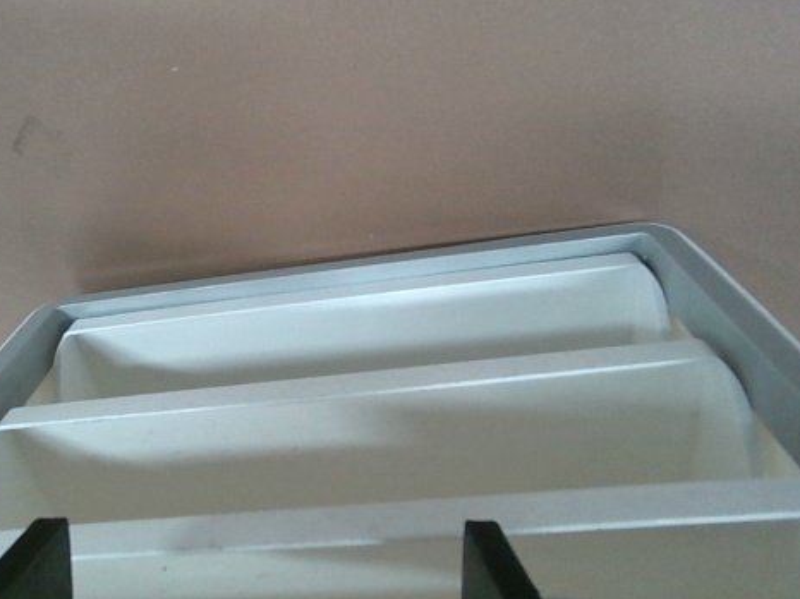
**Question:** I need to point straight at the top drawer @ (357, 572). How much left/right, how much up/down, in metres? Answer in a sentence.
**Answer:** To line the gripper up with the top drawer @ (357, 572), it should move 0.02 m right and 0.01 m down.

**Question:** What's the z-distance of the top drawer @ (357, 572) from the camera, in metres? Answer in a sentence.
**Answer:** The top drawer @ (357, 572) appears at a camera distance of 0.17 m.

